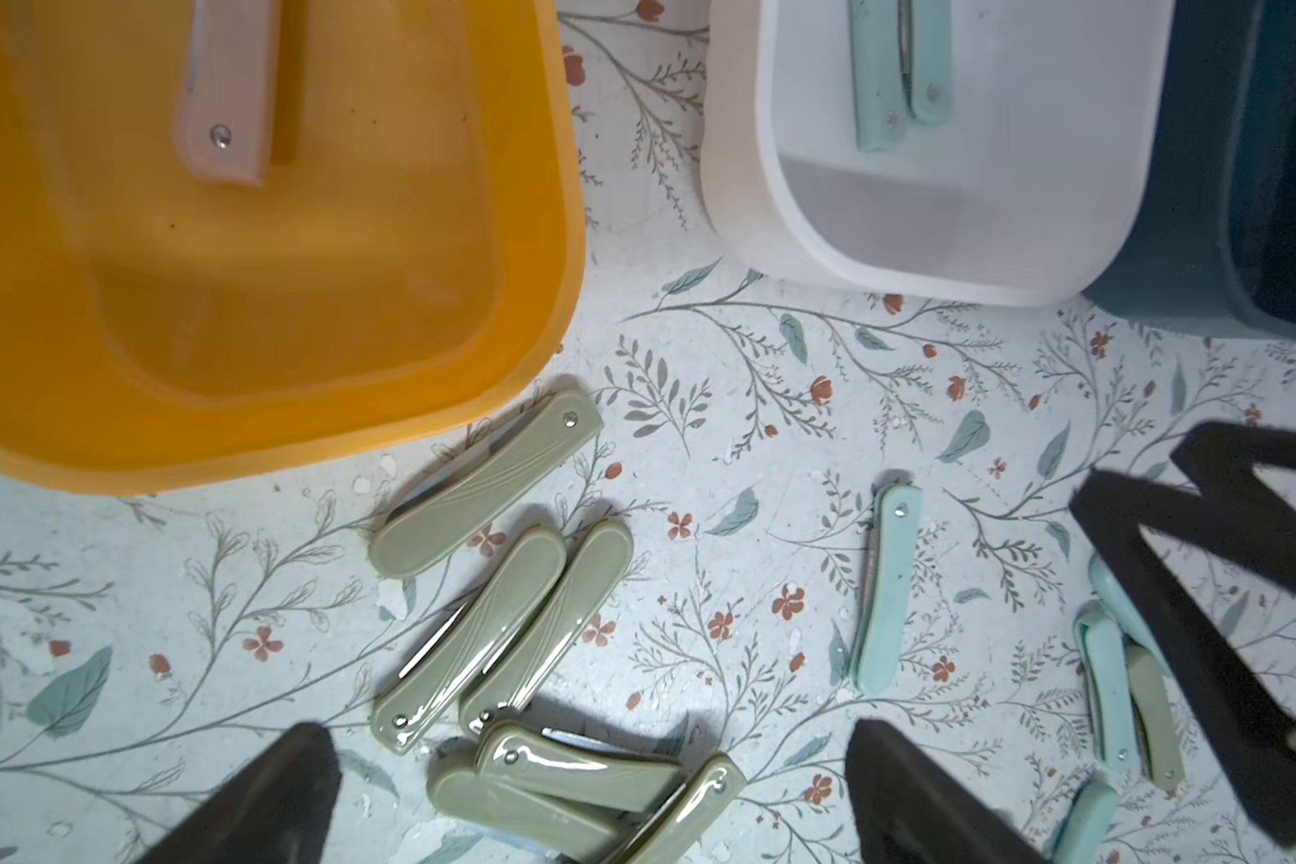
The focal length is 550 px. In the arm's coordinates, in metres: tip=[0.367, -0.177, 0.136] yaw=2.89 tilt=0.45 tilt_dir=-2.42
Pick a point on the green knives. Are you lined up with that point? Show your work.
Green knives: pixel (468, 634)
Where the gripper would land: (523, 543)
Offset right in the image ≈ -0.022 m
Offset up in the image ≈ -0.031 m
Image right, in the arm's axes = (cos(yaw), sin(yaw)) = (cos(2.89), sin(2.89)) = (-0.969, 0.249)
Image up, in the arm's axes = (-sin(yaw), cos(yaw)) = (-0.249, -0.969)
Move = offset right × image right + offset up × image up = -0.022 × (-0.969, 0.249) + (-0.031) × (-0.249, -0.969) = (0.029, 0.025) m
New position = tip + move = (0.367, -0.177) + (0.029, 0.025) = (0.396, -0.152) m
Length of the move = √(0.029² + 0.025²) = 0.038 m
Lined up (within 0.02 m)? 0.038 ≥ 0.02, so no
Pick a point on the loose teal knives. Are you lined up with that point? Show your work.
Loose teal knives: pixel (1107, 683)
Where the gripper would land: (523, 543)
Offset right in the image ≈ 0.314 m
Offset up in the image ≈ -0.098 m
Image right, in the arm's axes = (cos(yaw), sin(yaw)) = (cos(2.89), sin(2.89)) = (-0.969, 0.249)
Image up, in the arm's axes = (-sin(yaw), cos(yaw)) = (-0.249, -0.969)
Move = offset right × image right + offset up × image up = 0.314 × (-0.969, 0.249) + (-0.098) × (-0.249, -0.969) = (-0.280, 0.173) m
New position = tip + move = (0.367, -0.177) + (-0.280, 0.173) = (0.087, -0.004) m
Length of the move = √((-0.280)² + 0.173²) = 0.329 m
Lined up (within 0.02 m)? 0.329 ≥ 0.02, so no
